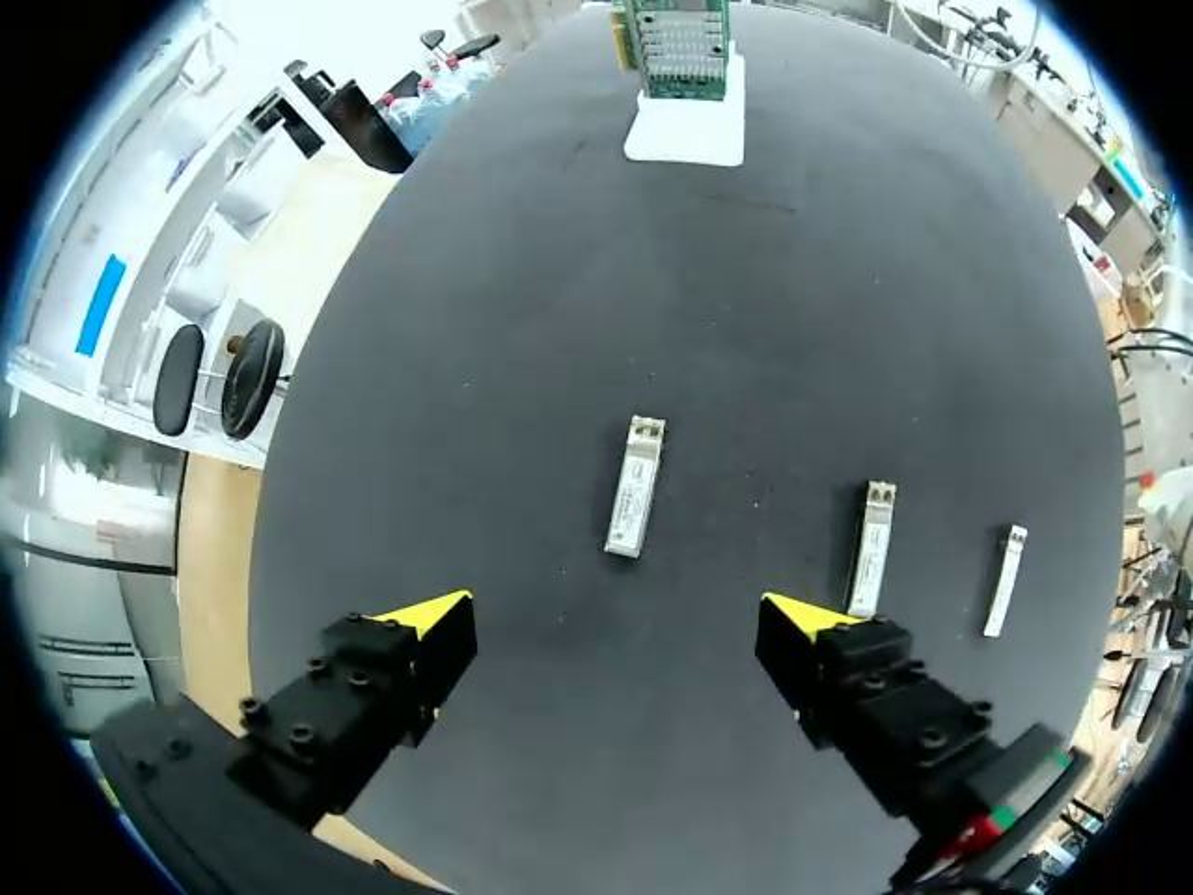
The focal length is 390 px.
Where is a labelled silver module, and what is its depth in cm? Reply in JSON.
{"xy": [644, 442], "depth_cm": 16.0}
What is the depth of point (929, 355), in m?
0.15
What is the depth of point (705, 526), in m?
0.15
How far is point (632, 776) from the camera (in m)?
0.13
